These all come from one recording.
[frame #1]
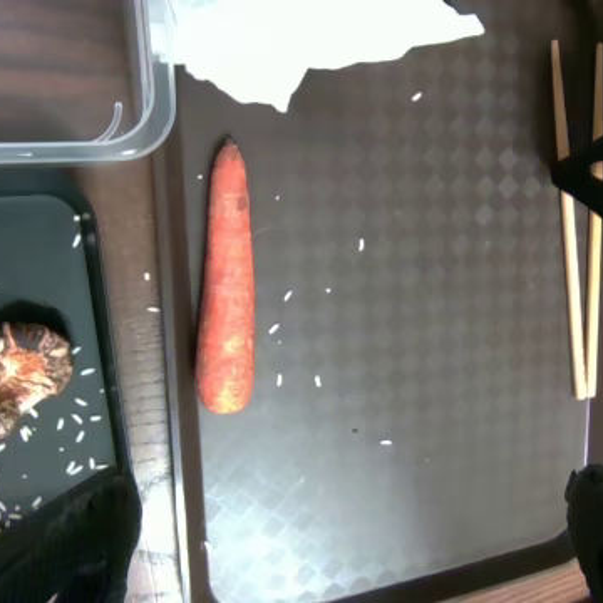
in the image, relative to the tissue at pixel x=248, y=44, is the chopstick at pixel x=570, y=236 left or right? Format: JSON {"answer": "right"}
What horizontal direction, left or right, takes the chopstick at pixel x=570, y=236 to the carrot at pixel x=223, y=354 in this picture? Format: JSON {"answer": "left"}
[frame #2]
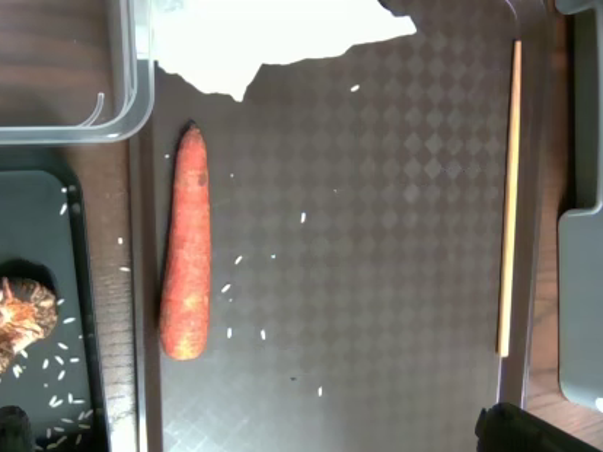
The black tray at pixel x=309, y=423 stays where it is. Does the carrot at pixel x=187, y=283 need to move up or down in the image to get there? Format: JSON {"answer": "down"}
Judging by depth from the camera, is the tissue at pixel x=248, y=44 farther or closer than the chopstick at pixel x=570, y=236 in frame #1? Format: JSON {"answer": "closer"}
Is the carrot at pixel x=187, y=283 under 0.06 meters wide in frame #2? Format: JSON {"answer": true}
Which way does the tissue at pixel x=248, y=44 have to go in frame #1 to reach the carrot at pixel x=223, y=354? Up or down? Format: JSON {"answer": "down"}
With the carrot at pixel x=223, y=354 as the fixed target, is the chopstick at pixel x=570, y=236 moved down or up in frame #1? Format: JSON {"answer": "down"}
